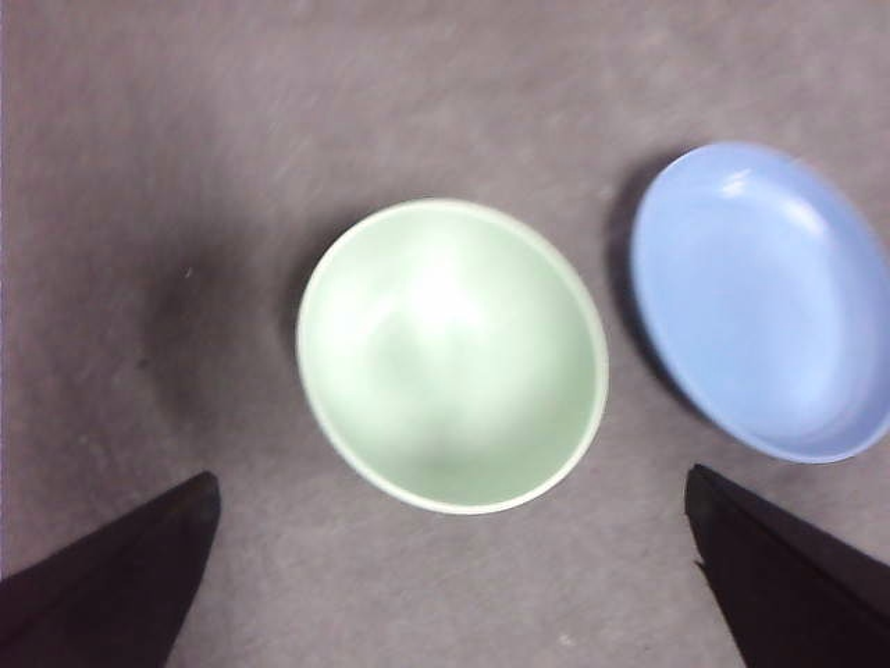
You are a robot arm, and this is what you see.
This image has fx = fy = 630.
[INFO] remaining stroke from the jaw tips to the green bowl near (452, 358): 18.5 centimetres
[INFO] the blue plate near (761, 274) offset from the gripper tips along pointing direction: 28.6 centimetres
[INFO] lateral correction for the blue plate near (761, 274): Right
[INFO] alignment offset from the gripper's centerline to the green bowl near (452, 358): Left: 0.3 centimetres, then down: 5.0 centimetres
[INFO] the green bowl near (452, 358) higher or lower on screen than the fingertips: Higher
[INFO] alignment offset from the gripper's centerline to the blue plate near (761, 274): Right: 19.3 centimetres, then down: 3.4 centimetres
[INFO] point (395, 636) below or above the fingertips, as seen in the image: Below
